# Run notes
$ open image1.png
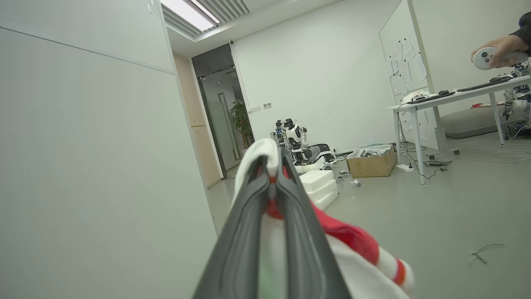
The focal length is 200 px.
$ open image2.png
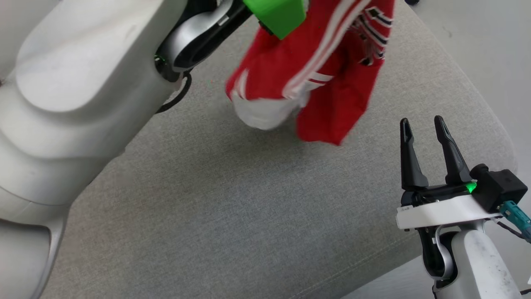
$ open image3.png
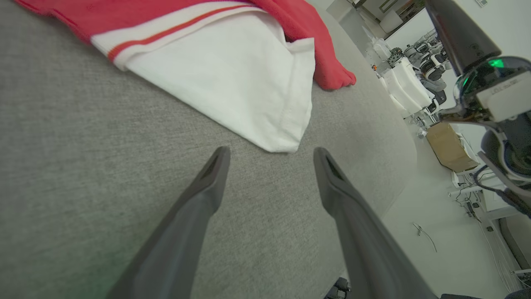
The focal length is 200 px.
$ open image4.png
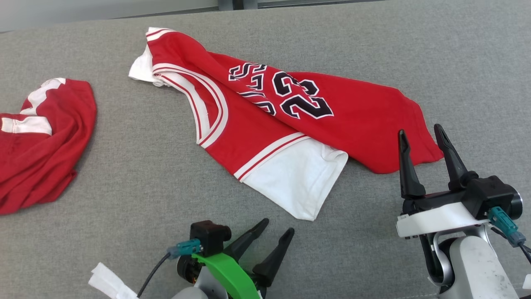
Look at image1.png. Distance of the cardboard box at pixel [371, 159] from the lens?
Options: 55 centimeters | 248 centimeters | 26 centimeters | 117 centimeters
248 centimeters
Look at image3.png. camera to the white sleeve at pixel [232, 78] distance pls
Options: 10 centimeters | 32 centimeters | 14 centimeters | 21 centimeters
14 centimeters
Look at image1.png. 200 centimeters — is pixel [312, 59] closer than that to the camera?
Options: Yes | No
No
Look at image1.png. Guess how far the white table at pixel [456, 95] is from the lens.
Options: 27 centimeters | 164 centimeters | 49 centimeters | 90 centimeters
164 centimeters
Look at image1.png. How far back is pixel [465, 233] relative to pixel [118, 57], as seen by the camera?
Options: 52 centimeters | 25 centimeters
52 centimeters
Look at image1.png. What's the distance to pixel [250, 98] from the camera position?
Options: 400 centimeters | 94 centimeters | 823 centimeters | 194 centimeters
400 centimeters
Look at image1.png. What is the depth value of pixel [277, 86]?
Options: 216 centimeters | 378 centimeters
378 centimeters
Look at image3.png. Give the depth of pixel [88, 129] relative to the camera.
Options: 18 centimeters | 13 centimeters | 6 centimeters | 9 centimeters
9 centimeters
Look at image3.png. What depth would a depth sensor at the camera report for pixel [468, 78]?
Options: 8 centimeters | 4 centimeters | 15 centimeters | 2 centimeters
15 centimeters
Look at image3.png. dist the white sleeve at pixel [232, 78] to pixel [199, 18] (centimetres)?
5 centimeters
